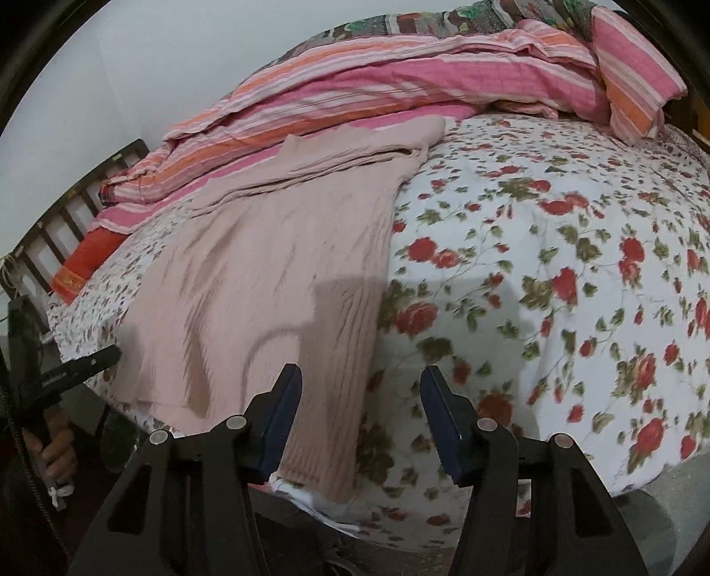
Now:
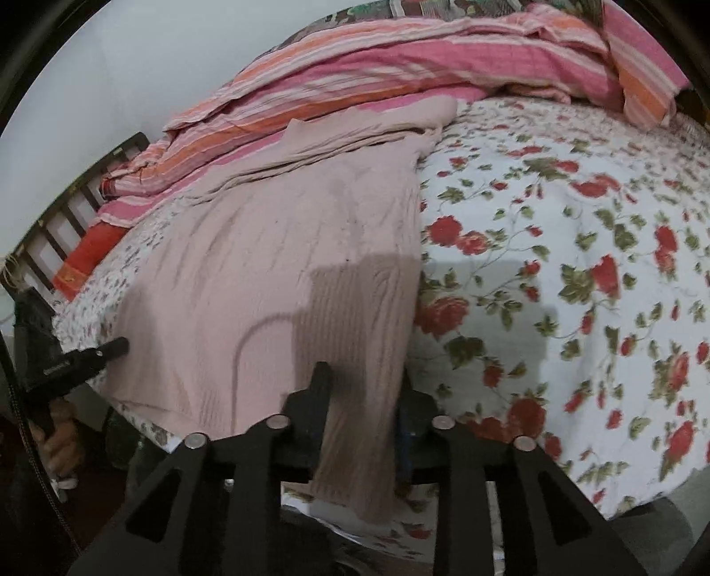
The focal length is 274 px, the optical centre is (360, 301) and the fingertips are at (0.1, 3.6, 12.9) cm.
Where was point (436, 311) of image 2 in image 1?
[410, 315]
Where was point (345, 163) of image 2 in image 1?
[336, 182]
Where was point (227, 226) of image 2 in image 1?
[228, 239]
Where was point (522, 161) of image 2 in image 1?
[497, 182]
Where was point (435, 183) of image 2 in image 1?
[416, 205]
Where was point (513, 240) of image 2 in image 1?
[481, 256]
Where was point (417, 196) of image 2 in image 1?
[398, 217]
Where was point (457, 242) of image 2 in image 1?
[431, 258]
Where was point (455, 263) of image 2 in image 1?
[429, 275]
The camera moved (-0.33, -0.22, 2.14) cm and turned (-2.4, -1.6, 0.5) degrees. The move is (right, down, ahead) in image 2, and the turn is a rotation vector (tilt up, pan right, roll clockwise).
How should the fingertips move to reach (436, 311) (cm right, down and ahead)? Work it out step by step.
Match in image 1: (410, 315)
Lens distortion: too large to triangulate
Depth ≈ 11.4 cm
Right of the camera = (x - centre x) × depth / focal length = (436 - 360) × 11.4 / 274 = 3.2 cm
Down from the camera = (y - centre y) × depth / focal length = (311 - 301) × 11.4 / 274 = 0.4 cm
From the fingertips = (right, down, depth) - fingertips = (3.2, 0.4, 11.4) - (0.1, 3.6, 12.9) = (3.1, -3.2, -1.5) cm
Between the fingers? no
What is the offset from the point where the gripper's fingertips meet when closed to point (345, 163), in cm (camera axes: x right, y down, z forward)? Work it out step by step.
Match in image 1: (336, 182)
Lens distortion: small
With the camera's turn undone = (336, 182) rotated by (2.4, 1.6, -0.5) degrees = (342, 169)
Disparity in y = 169 - 163 = 6 px, too small to triangulate
Depth ≈ 21.8 cm
Right of the camera ≈ -1.3 cm
Down from the camera ≈ -12.1 cm
From the fingertips = (right, down, depth) - fingertips = (-1.3, -12.1, 21.8) - (0.1, 3.6, 12.9) = (-1.4, -15.7, 8.9) cm
Between the fingers? no
